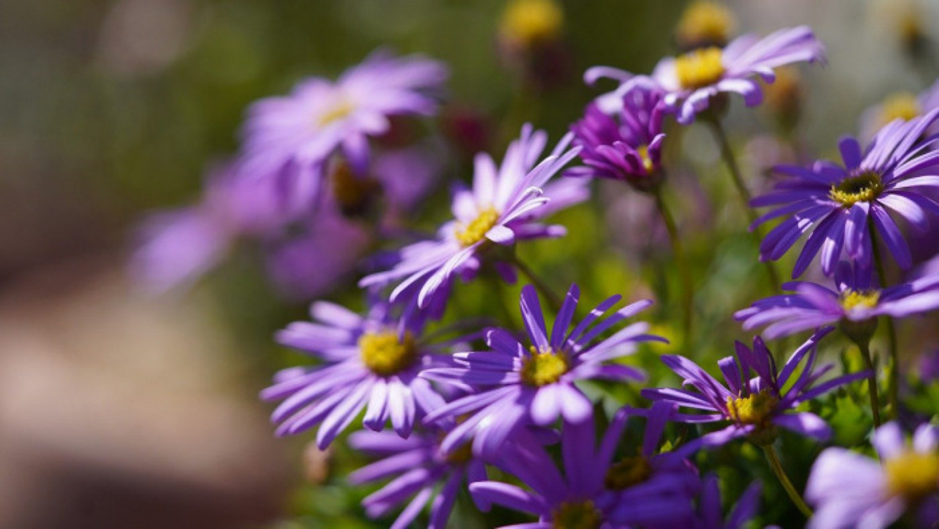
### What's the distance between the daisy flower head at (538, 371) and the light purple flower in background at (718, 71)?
5.9 cm.

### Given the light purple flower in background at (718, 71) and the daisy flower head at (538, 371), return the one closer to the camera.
The daisy flower head.

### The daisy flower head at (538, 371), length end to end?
3.0 cm.

